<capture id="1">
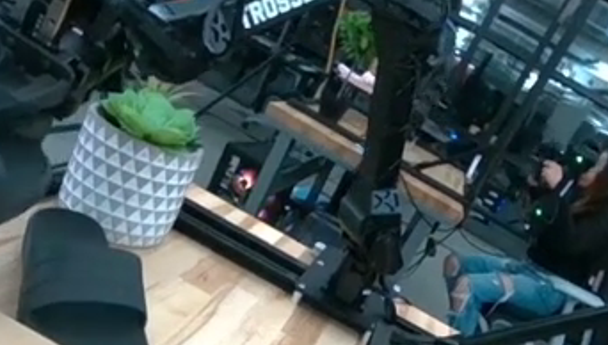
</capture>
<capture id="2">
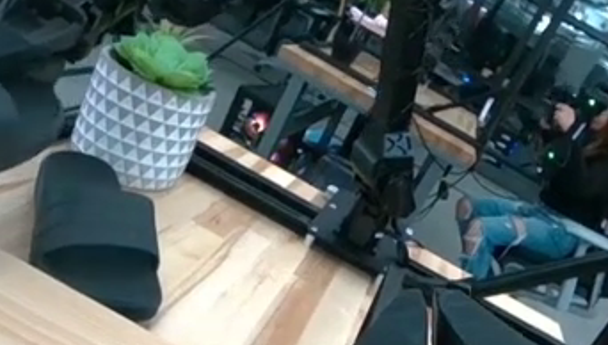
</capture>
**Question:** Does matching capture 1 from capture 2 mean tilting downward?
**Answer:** No.

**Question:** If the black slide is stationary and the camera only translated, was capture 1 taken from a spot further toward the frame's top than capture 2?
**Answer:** Yes.

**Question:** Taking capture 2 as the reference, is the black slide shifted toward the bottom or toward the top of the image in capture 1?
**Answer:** Toward the bottom.

